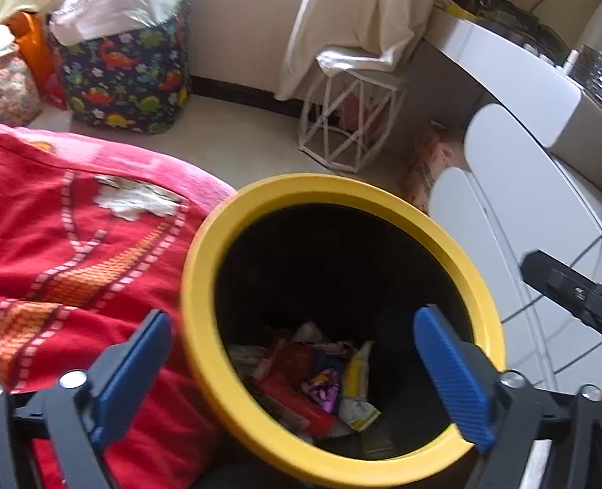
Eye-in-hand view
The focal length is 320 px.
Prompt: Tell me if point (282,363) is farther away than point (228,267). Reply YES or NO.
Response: YES

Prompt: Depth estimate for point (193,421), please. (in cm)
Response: 18.6 cm

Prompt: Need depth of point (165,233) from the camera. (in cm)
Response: 24.5 cm

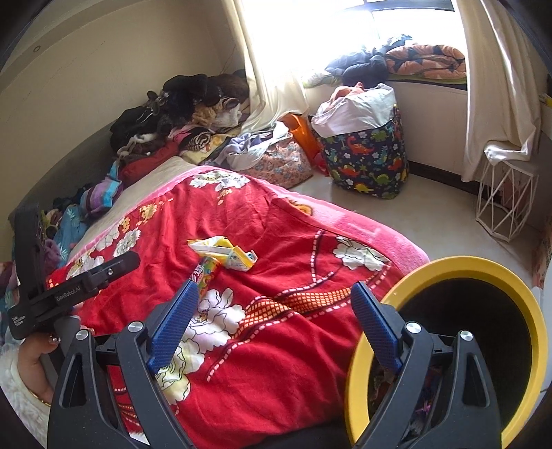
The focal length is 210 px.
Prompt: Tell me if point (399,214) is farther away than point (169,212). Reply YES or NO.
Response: YES

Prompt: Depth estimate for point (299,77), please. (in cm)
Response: 136.9 cm

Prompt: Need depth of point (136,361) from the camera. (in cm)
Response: 5.0 cm

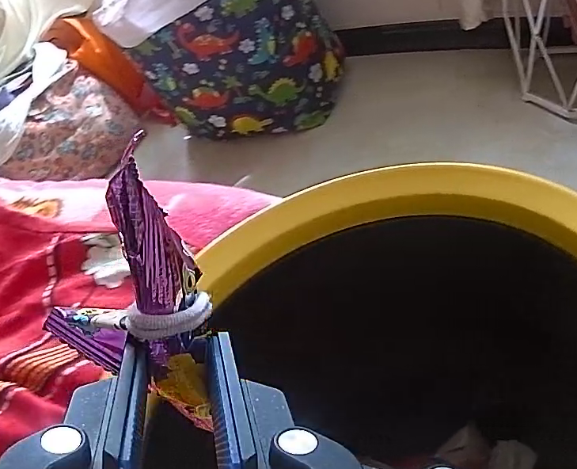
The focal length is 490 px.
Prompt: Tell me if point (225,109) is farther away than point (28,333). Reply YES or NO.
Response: YES

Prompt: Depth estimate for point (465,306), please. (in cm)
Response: 27.0 cm

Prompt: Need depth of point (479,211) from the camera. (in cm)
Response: 24.1 cm

